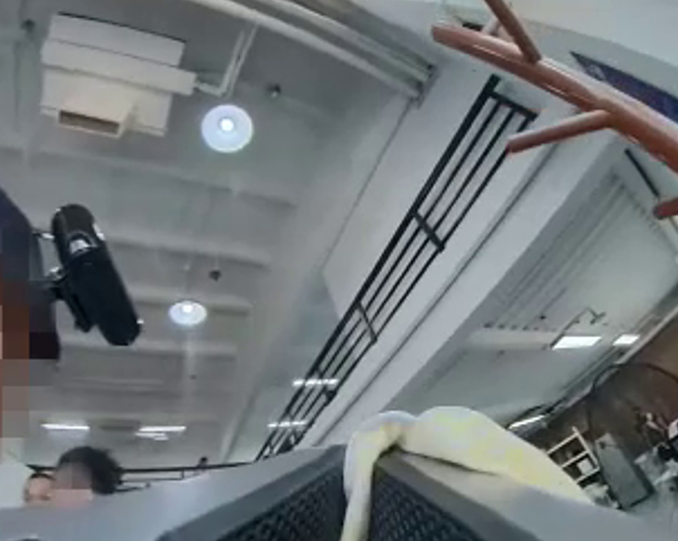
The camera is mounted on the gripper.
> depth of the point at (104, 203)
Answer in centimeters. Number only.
443.2
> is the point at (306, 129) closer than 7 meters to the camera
yes
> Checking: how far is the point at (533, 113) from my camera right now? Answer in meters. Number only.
2.167
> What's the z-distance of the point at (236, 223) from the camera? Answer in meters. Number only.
5.338
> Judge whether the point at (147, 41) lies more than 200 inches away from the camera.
no
